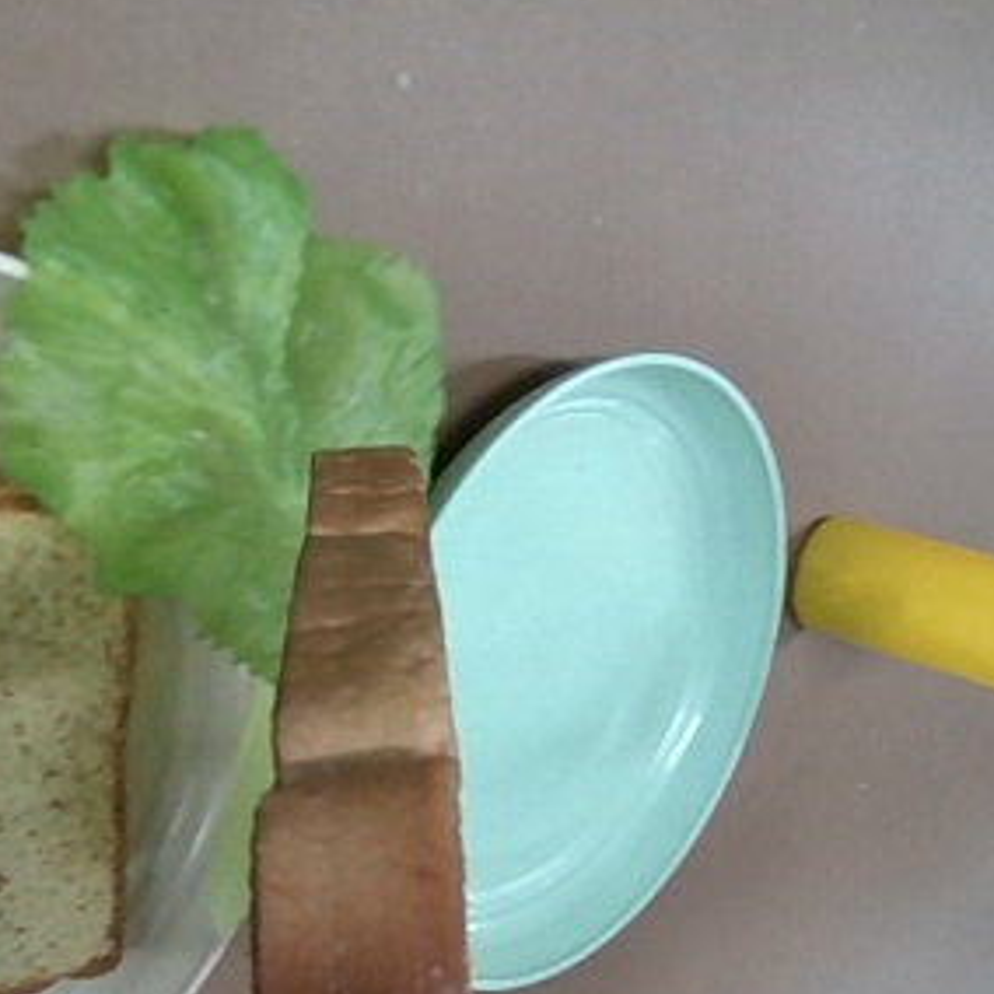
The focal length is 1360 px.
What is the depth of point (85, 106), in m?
0.269
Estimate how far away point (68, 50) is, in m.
0.263
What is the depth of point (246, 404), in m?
0.264
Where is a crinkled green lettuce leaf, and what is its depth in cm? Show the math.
Location: (201, 344)
Endpoints: (85, 539), (311, 228)
Apparent span = sqrt((311 - 85)^2 + (539 - 228)^2) = 384 px
True span: about 7.9 cm
Distance from the camera = focal length * true span / apparent span = 1360 * 7.9 / 384 = 28.0 cm
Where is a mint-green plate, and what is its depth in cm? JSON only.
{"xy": [607, 530], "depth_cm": 43.1}
